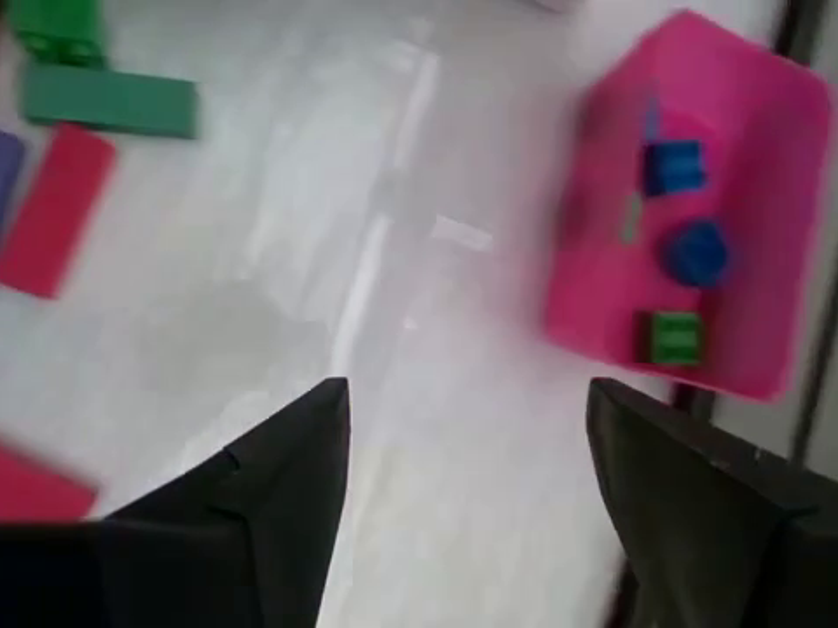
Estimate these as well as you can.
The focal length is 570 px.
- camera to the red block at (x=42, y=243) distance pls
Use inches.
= 9.6
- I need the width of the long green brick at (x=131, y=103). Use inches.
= 1.0
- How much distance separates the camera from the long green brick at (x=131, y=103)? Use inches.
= 10.0
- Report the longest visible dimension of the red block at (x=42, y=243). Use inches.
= 3.0
